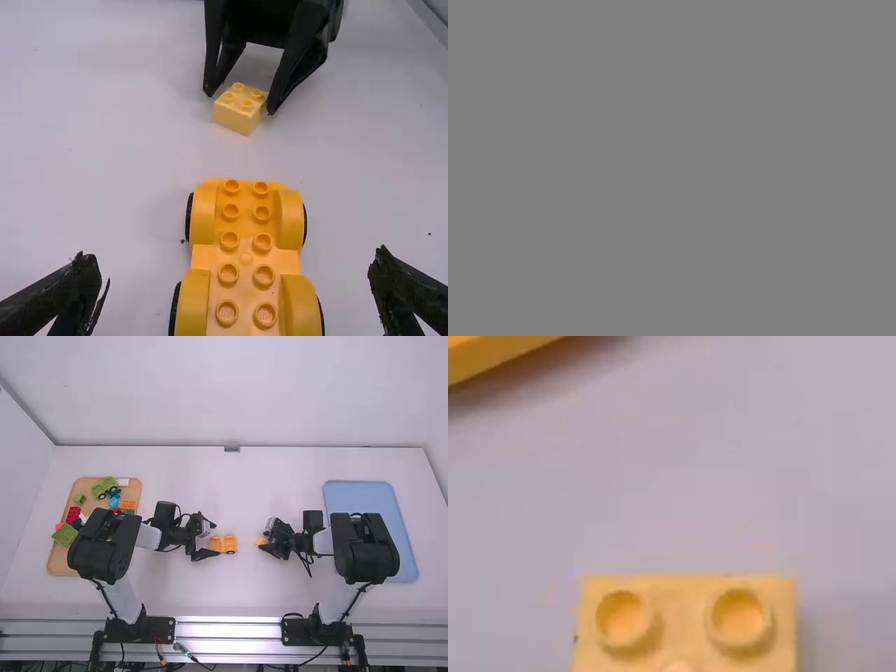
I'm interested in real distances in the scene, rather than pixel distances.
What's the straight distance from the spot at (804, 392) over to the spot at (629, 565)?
5.1 cm
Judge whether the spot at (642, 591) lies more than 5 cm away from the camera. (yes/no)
yes
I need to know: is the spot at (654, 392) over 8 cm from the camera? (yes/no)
yes
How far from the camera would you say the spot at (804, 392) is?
13.8 cm
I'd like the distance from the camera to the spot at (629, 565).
12.6 cm
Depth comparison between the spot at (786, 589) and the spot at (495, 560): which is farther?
the spot at (495, 560)
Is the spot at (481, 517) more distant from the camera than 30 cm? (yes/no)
no
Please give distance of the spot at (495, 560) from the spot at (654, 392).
4.7 cm
